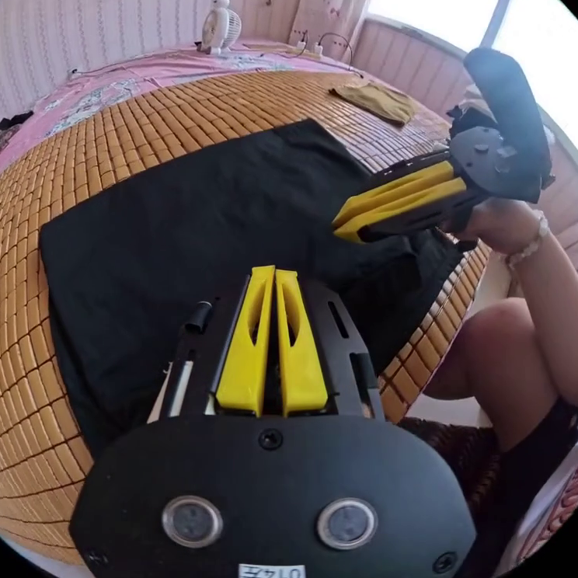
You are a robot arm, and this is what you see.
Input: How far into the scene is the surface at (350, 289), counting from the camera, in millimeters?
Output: 258 millimeters.
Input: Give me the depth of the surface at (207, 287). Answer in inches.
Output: 9.0 inches.
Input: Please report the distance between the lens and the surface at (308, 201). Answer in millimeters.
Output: 308 millimeters.
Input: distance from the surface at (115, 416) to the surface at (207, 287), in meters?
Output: 0.172 meters.
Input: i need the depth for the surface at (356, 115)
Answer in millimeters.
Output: 509 millimeters.
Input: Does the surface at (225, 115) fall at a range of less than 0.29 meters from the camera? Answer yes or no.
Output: No.
